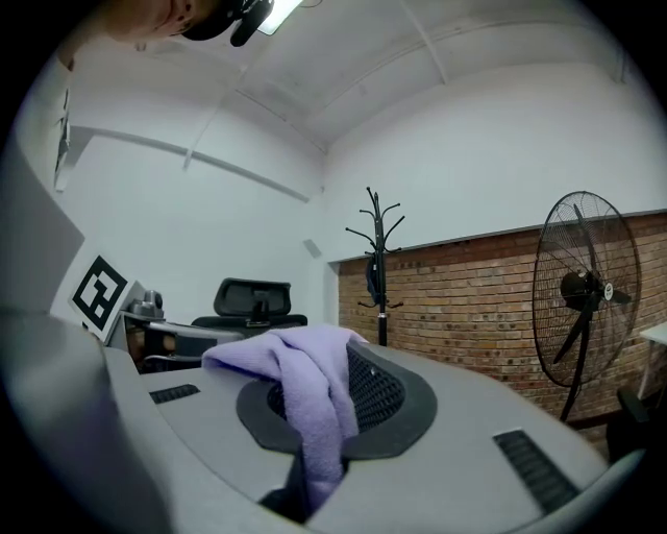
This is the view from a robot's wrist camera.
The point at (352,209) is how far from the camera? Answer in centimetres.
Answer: Around 147.0cm.
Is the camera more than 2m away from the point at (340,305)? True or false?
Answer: False.
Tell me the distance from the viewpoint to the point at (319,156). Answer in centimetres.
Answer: Around 183.8cm.
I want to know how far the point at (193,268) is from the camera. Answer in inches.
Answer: Around 34.7in.
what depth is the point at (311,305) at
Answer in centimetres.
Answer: Around 158.4cm.
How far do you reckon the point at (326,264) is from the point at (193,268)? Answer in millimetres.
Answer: Around 1170mm.
